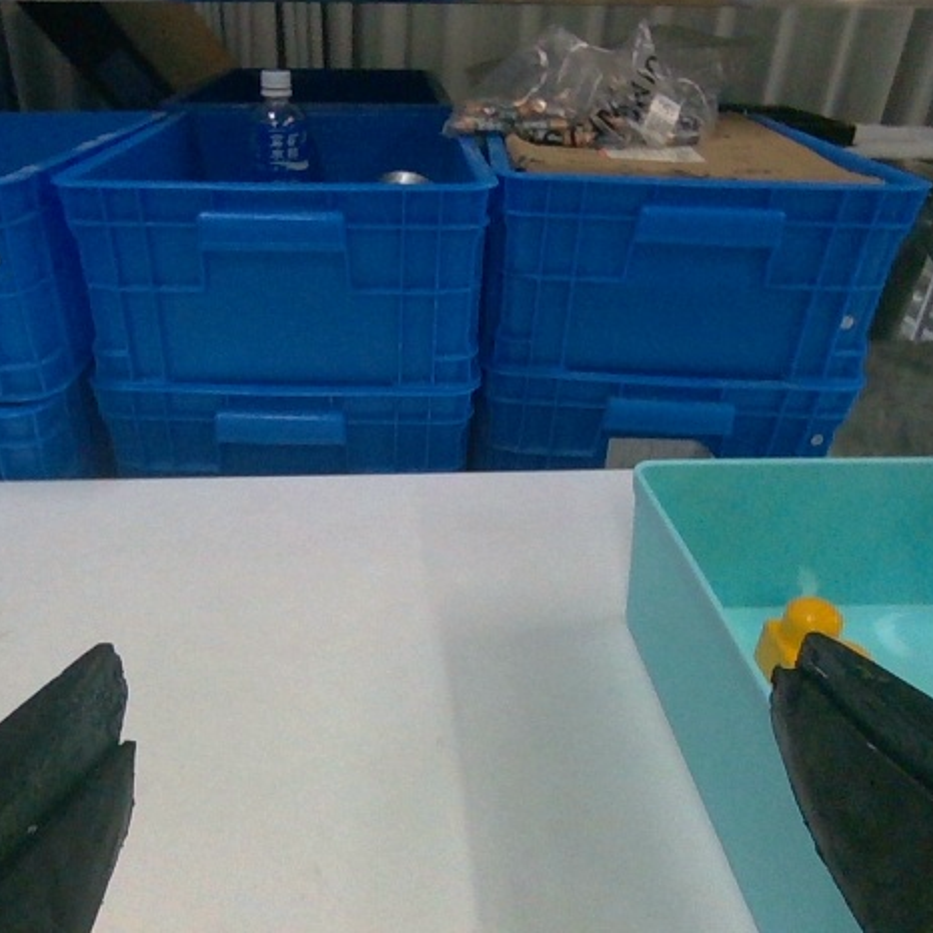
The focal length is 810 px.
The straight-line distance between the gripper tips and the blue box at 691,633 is 299mm.
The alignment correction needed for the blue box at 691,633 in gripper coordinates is 129mm right and 180mm down.
